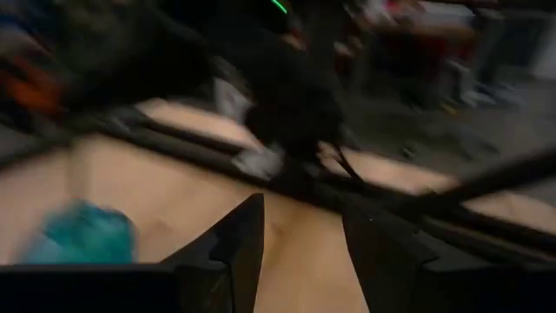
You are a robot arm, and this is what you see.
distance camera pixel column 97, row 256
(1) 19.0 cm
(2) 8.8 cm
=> 1
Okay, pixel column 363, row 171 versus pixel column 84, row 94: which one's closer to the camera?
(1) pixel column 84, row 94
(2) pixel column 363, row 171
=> 1
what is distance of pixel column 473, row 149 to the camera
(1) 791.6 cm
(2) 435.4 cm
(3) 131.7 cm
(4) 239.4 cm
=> 4
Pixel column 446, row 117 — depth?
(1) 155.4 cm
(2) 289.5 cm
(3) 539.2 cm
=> 2
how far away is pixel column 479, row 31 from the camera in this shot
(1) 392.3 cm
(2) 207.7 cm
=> 2
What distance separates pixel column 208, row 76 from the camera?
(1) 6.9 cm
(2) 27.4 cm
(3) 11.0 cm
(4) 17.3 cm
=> 4
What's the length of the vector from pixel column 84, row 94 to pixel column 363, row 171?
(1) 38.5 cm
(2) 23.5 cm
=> 1
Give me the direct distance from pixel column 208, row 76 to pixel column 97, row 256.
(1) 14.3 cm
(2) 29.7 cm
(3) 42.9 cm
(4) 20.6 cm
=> 1
